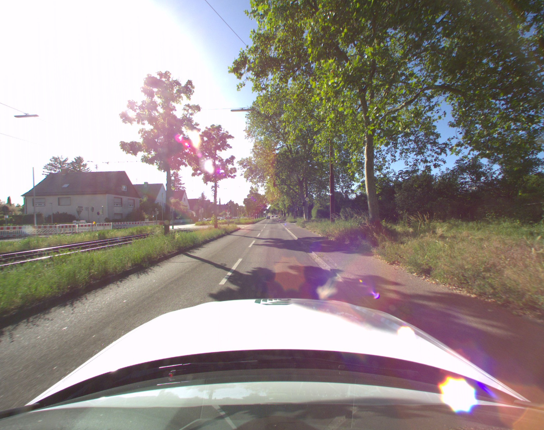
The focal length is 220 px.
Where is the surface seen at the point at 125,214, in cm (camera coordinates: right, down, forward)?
(-3037, -8, 4580)

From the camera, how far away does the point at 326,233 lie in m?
13.8

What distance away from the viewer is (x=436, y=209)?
14.1 meters

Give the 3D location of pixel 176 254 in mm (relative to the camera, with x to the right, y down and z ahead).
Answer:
(-3895, 1568, 9039)

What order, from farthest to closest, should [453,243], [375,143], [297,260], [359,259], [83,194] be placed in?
1. [83,194]
2. [297,260]
3. [359,259]
4. [453,243]
5. [375,143]

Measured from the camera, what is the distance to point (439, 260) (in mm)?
4648

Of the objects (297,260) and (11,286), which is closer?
(11,286)

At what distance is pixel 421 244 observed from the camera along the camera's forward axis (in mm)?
5514

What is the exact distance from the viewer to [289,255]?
842 centimetres

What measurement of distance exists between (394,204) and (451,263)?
15432 millimetres

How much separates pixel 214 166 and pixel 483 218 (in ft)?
64.7

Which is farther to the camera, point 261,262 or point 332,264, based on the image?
point 261,262

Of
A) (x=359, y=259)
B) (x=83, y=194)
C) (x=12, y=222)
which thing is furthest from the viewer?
(x=83, y=194)

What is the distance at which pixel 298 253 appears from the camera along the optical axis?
8945 mm

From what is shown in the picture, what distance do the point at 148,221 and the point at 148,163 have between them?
3424cm

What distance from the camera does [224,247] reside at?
1113cm

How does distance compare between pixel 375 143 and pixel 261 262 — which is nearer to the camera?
pixel 375 143

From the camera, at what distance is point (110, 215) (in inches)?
1638

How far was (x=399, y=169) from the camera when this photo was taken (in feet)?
57.7

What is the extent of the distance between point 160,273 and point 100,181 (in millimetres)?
48870

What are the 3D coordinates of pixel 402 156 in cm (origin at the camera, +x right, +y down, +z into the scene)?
(842, -375, 1451)

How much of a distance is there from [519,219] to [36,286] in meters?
15.6

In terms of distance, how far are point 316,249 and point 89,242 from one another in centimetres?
1589
